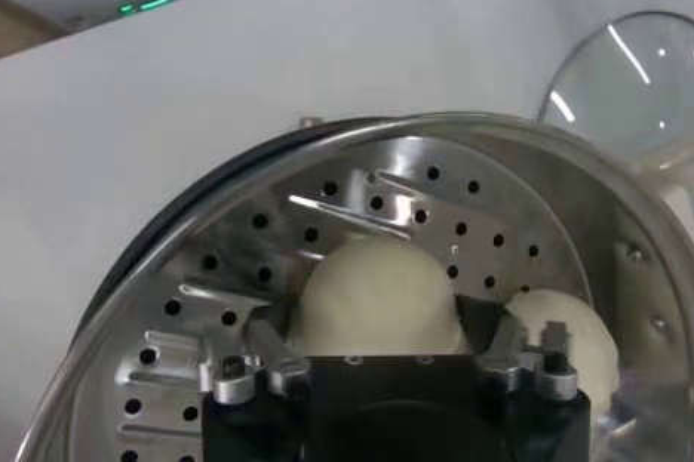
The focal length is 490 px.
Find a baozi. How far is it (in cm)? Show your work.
Position in the image: (377, 301)
Opposite edges: (301, 297), (453, 294)
Apparent span = √((453 - 301)² + (297 - 294)²) = 152 px
Actual span ≈ 7.4 cm
Distance from the camera = focal length × actual span / apparent span = 490 × 7.4 / 152 = 23.9 cm
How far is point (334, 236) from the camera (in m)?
0.234
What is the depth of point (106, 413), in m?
0.206
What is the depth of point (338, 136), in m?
0.175
